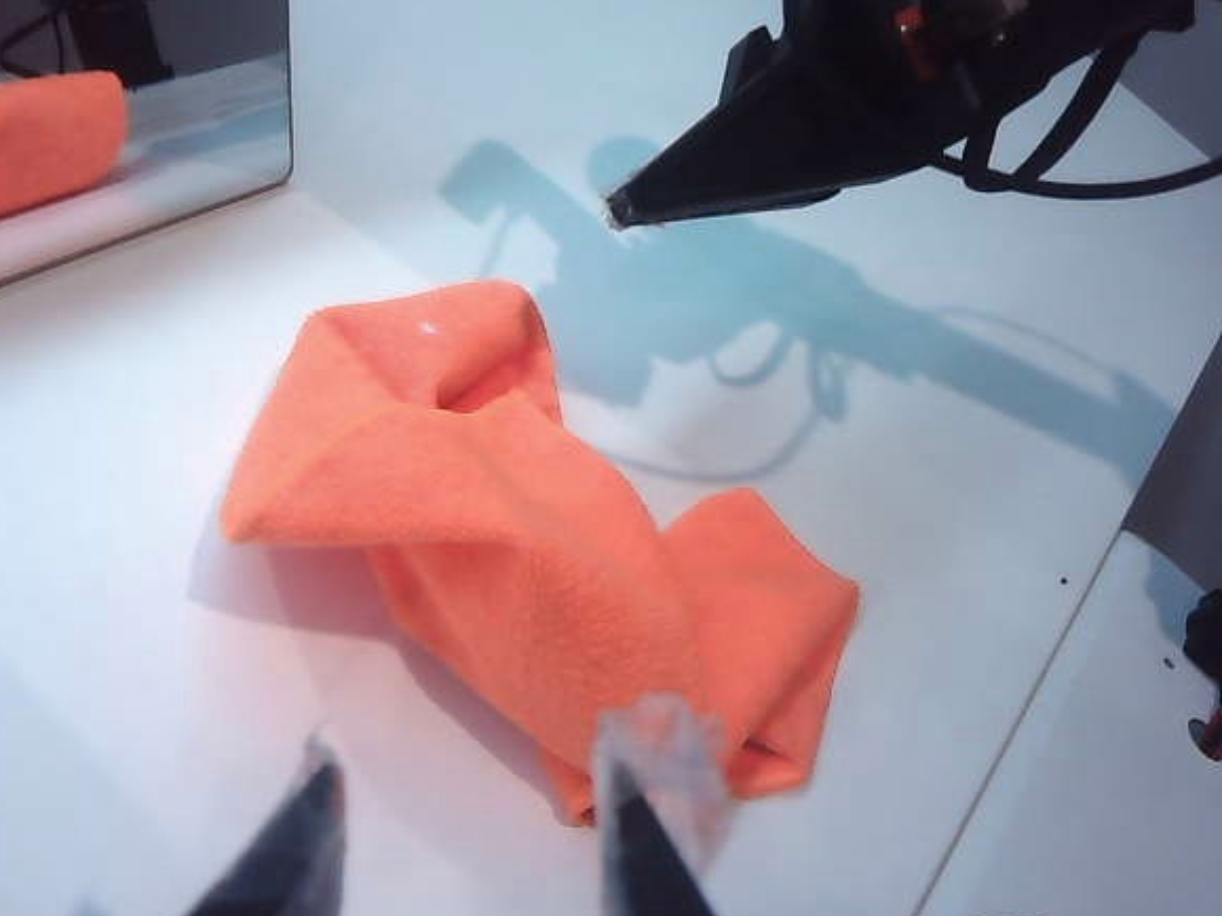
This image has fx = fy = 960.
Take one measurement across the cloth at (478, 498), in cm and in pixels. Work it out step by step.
True size ≈ 21.9 cm
Edges: (294, 346), (808, 771)
Apparent size = √((808 - 294)² + (771 - 346)²) = 667 px
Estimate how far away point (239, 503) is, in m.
0.24
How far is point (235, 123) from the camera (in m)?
0.36
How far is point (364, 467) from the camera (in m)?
0.23
